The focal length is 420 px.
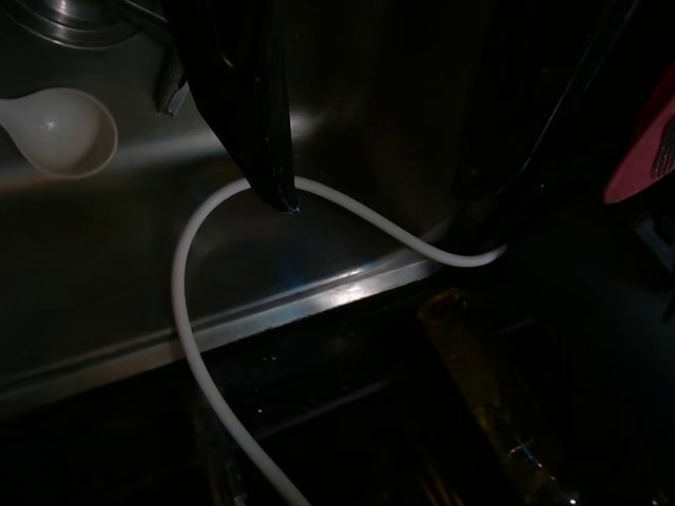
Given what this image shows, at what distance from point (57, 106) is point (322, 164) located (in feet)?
0.77

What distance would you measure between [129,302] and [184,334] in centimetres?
5.4

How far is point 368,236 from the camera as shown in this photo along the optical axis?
1.327 ft

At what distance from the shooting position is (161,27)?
32.7 centimetres

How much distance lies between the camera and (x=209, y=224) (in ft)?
1.29

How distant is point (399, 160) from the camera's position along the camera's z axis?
1.289 ft

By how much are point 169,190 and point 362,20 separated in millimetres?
237

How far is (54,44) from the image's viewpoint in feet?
1.03

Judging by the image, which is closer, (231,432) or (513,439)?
(231,432)

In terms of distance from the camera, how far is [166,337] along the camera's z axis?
0.34 metres

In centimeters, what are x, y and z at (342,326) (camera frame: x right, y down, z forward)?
(0.8, 6.1, 42.0)

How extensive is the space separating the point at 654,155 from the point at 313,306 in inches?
10.56

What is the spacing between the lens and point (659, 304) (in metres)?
0.31

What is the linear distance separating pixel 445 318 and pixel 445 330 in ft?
0.04

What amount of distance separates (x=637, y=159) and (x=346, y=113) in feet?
0.89

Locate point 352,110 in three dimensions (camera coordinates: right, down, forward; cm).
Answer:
(1.9, -15.9, 43.0)

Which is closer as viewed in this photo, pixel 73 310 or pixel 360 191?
pixel 73 310

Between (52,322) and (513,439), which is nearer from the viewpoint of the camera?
(52,322)

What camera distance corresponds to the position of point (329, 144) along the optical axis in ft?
1.43

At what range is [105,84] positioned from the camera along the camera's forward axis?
35.1 cm

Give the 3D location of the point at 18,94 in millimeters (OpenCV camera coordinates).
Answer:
(-250, -137, 333)
